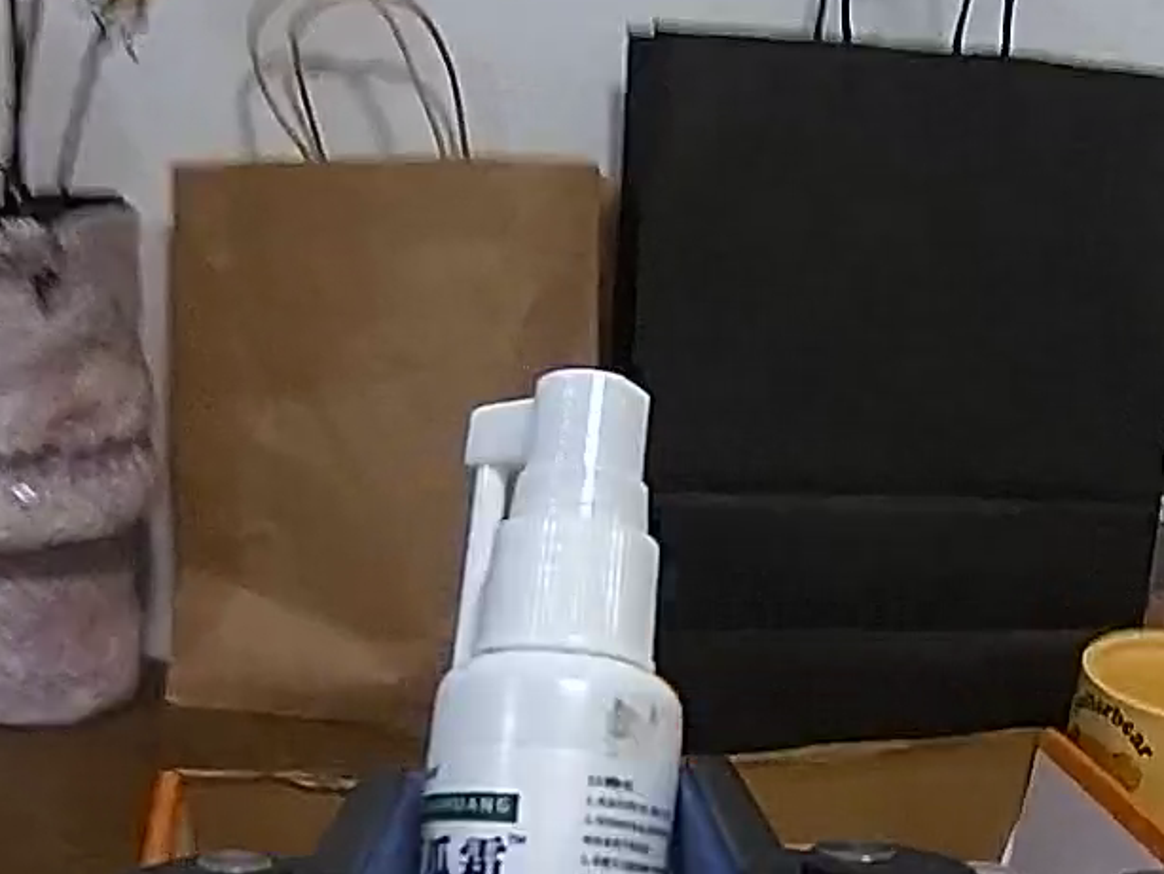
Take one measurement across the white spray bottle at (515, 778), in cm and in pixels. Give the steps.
Physical size ≈ 2.6 cm
Endpoints: (423, 769), (677, 795)
Size in pixels = sqrt((677 - 423)^2 + (795 - 769)^2) = 255 px
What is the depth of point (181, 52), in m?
0.662
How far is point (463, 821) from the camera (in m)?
0.133
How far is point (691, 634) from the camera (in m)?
0.627
